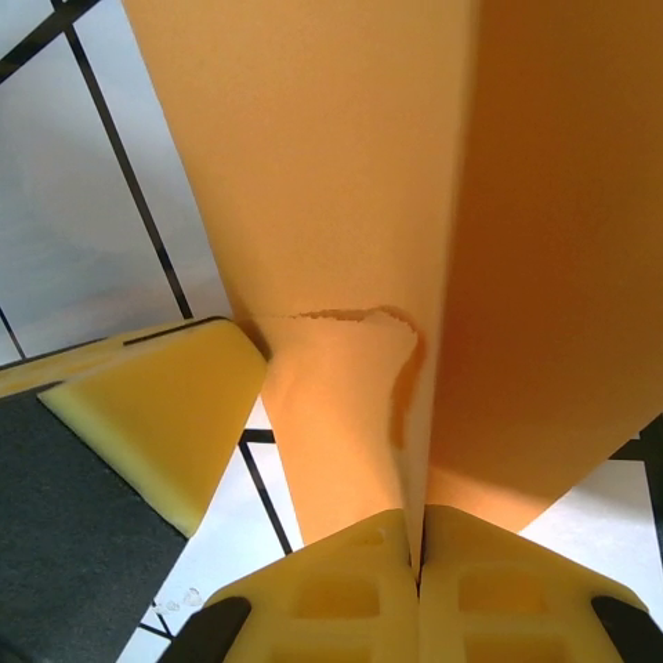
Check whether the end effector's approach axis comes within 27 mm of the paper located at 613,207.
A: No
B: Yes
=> A: No
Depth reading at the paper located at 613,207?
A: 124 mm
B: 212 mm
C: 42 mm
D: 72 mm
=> D: 72 mm
